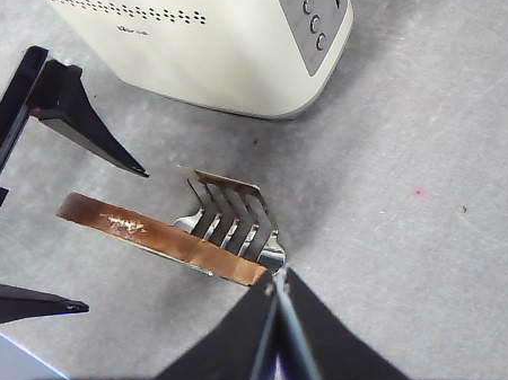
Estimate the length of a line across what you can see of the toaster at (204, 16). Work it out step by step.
Physical size ≈ 25.2 cm
Endpoints: (62, 16), (352, 16)
Size in pixels = 352 − 62 = 290 px
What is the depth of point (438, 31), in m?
0.464
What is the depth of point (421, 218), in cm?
39.3
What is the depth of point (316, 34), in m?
0.410
